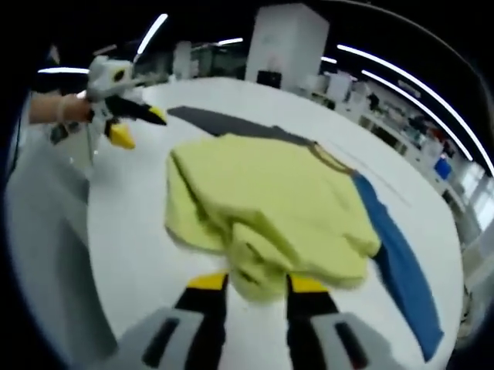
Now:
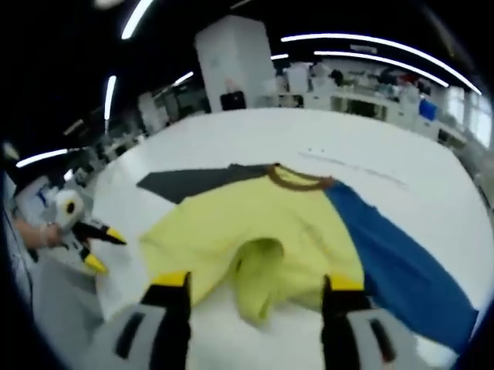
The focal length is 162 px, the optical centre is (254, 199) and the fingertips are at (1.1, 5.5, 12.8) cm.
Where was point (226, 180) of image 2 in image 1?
[270, 136]
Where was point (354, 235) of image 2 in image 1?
[371, 217]
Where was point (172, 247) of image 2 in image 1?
[202, 170]
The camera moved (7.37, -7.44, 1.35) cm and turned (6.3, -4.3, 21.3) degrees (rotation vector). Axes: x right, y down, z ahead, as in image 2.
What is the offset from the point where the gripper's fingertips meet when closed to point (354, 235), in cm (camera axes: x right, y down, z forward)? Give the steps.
Same point in image 1: (371, 217)
Lens distortion: too large to triangulate
Depth: about 19.3 cm
Right of the camera: about 14.1 cm
Down from the camera: about 5.0 cm
From the fingertips = (right, down, depth) - fingertips = (14.1, 5.0, 19.3) - (1.1, 5.5, 12.8) = (13.0, -0.5, 6.5) cm
Between the fingers? no
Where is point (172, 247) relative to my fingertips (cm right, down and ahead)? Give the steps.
Same point in image 1: (202, 170)
Lens distortion: too large to triangulate
Depth: about 22.2 cm
Right of the camera: about -12.7 cm
Down from the camera: about 7.4 cm
From the fingertips = (right, down, depth) - fingertips = (-12.7, 7.4, 22.2) - (1.1, 5.5, 12.8) = (-13.8, 1.9, 9.4) cm
Between the fingers? no
